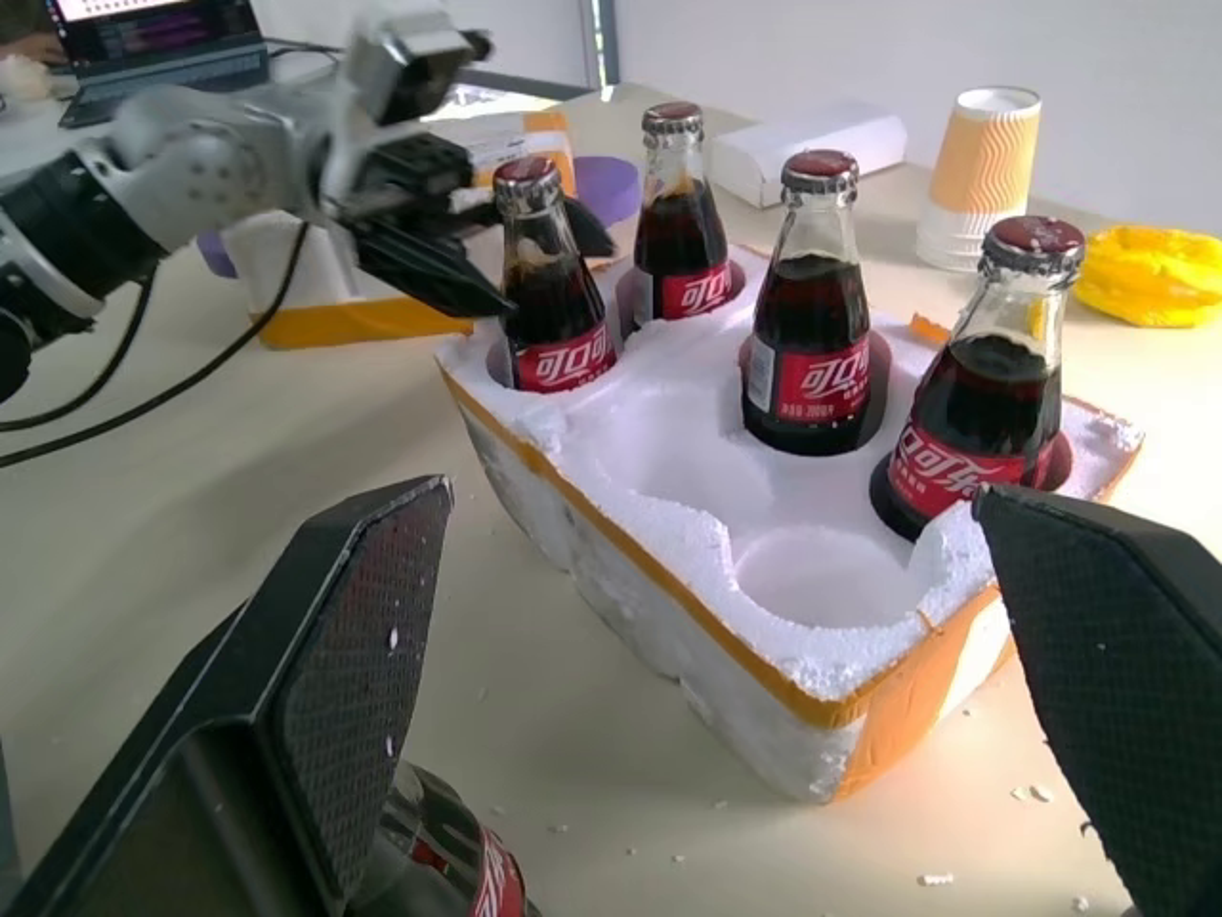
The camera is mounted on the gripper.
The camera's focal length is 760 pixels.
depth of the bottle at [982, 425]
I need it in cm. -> Around 24.5 cm.
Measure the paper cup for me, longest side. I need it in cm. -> Around 12.7 cm.
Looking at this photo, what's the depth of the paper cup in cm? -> Around 51.6 cm.
